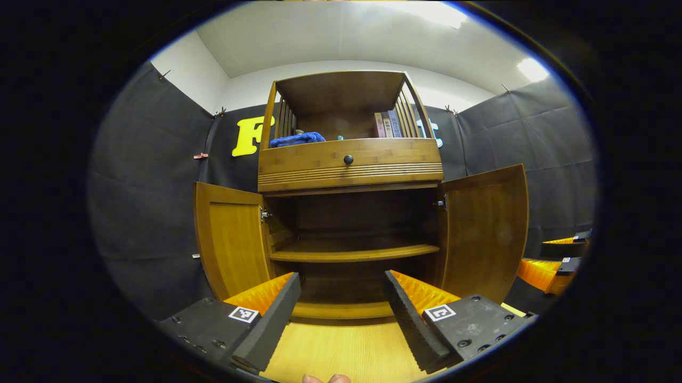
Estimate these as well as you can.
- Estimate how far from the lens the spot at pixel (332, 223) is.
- 85.4 centimetres.
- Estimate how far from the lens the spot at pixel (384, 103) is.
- 79.2 centimetres.
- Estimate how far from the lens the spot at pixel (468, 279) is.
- 27.1 centimetres.
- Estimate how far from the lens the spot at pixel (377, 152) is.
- 46.9 centimetres.
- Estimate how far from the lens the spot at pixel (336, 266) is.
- 81.7 centimetres.
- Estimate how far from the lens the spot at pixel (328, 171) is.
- 47.6 centimetres.
